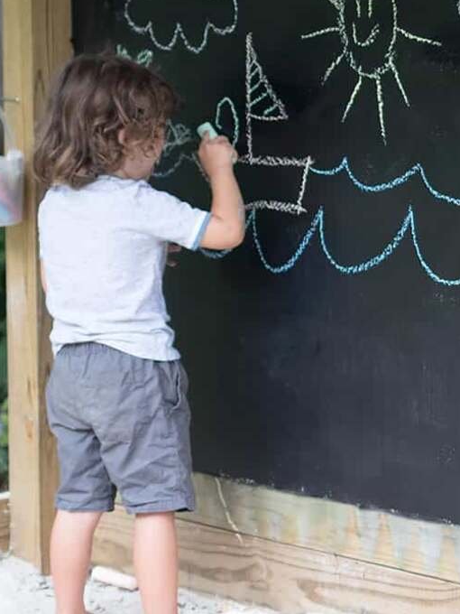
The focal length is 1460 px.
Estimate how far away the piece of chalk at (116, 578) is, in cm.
373.8
